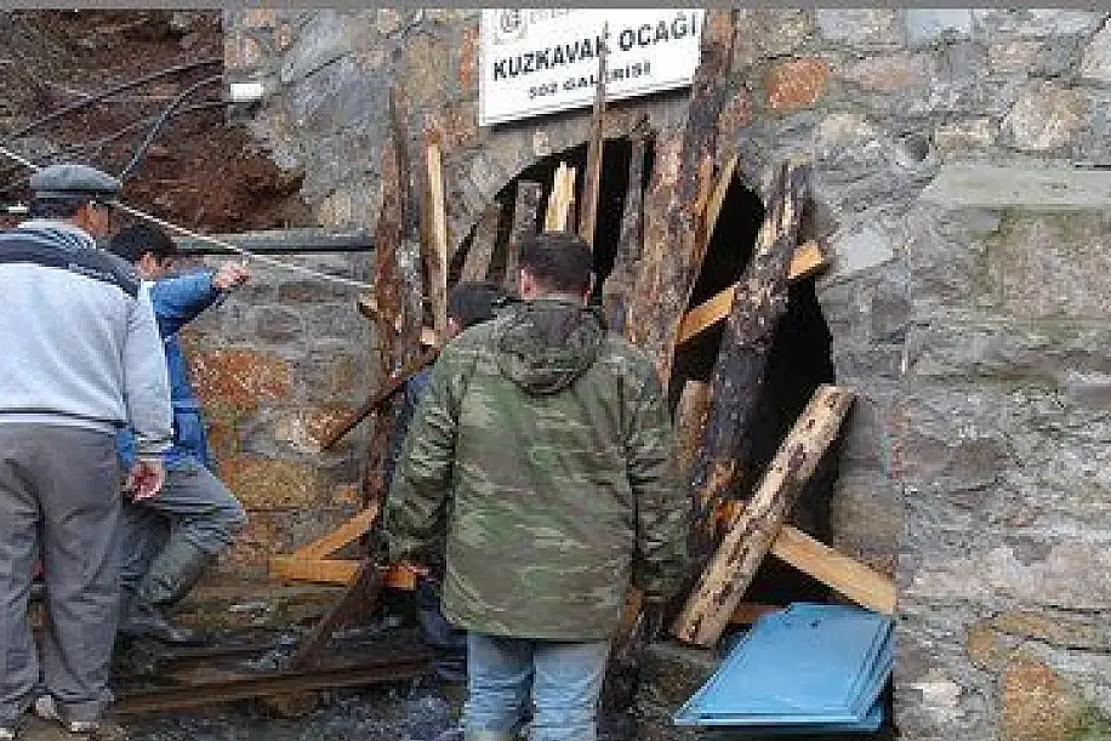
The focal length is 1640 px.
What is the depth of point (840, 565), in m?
5.13
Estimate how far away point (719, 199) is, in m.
5.59
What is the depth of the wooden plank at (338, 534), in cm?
686.7
